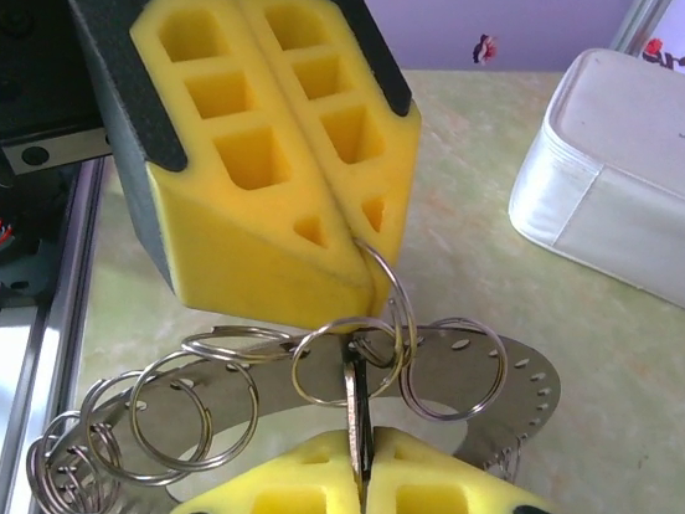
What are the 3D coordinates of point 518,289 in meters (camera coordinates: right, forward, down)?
(0.139, 0.380, 0.026)

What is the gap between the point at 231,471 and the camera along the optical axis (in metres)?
0.263

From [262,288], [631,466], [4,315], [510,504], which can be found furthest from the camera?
[4,315]

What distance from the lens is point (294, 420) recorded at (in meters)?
0.288

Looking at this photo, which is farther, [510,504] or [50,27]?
[50,27]

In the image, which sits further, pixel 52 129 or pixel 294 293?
pixel 52 129

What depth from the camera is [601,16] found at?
0.713 m

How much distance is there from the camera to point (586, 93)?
42.1 cm

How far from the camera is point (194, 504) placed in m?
0.066

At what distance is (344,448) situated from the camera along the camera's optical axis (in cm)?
8.3

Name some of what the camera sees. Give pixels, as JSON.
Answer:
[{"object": "keyring", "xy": [501, 376]}]

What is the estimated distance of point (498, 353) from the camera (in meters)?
0.115

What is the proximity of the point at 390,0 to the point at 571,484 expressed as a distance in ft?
1.962

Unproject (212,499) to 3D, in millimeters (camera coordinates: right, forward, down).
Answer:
(-18, 67, 34)

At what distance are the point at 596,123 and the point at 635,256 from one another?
11.2 cm

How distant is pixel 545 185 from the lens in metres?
0.386

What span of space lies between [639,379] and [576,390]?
53 millimetres

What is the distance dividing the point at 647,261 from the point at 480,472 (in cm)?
37.4
